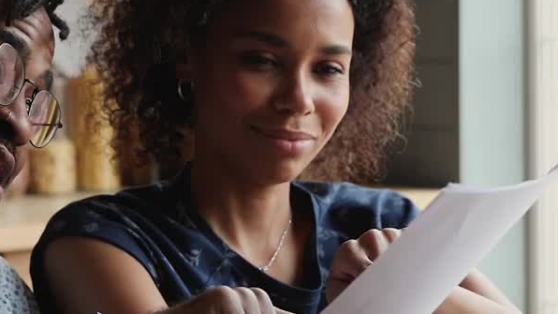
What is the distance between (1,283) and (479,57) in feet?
6.10

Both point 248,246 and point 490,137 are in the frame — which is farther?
point 490,137

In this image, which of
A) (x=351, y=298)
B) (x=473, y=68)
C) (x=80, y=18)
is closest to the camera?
(x=351, y=298)

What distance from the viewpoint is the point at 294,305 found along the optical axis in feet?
5.79

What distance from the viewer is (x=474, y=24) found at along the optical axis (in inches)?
124

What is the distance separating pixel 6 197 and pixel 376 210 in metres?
1.42

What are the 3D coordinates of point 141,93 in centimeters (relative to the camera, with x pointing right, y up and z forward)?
(-21, 10, 193)

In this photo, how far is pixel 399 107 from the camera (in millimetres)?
2277

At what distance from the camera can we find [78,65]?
10.4ft

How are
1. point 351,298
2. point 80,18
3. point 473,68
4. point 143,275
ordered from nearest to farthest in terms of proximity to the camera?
point 351,298 < point 143,275 < point 80,18 < point 473,68

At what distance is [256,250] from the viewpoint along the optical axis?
1.81m

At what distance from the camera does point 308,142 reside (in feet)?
5.70

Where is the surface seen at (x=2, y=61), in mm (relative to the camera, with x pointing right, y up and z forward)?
(-294, 102, 1359)

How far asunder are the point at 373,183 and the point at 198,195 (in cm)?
141

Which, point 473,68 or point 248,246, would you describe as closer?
point 248,246

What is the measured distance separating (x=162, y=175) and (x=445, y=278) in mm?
2093

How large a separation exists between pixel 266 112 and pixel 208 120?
10cm

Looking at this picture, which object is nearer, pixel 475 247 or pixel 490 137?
pixel 475 247

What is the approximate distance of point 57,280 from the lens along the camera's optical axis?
64.3 inches

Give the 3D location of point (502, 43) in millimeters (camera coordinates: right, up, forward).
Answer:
(543, 276, 3214)

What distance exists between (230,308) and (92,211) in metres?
0.54

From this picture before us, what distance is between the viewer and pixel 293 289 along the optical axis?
5.78ft

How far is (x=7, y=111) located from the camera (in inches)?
53.6
